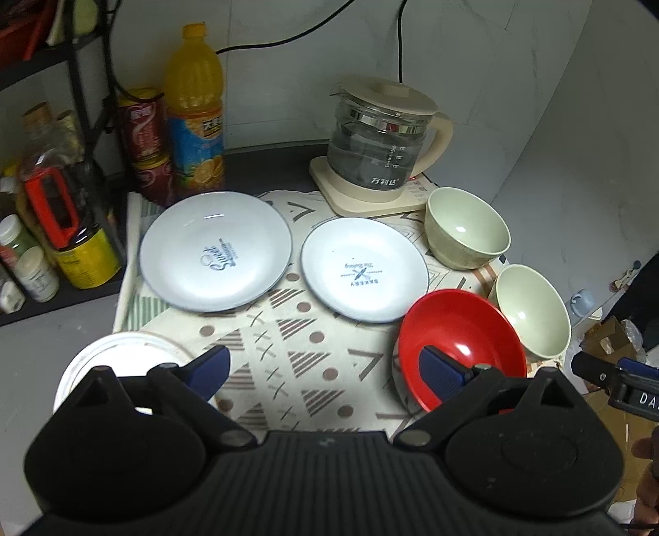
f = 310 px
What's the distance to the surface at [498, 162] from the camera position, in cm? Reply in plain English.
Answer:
From the lens, the surface at [498, 162] is about 86.6cm away.
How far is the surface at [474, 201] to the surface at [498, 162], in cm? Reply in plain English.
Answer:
Measured in 3D, the distance from the surface at [474, 201] to the surface at [498, 162] is 54.9cm.
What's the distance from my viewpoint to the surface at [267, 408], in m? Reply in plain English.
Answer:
The surface at [267, 408] sits 0.294m from the camera.
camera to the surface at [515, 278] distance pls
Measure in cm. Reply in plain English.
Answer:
Relative to the camera, the surface at [515, 278] sits at a depth of 40.5cm.
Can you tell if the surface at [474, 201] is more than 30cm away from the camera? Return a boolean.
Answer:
true
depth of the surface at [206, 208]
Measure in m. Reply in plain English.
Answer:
The surface at [206, 208] appears at a camera distance of 0.421m.
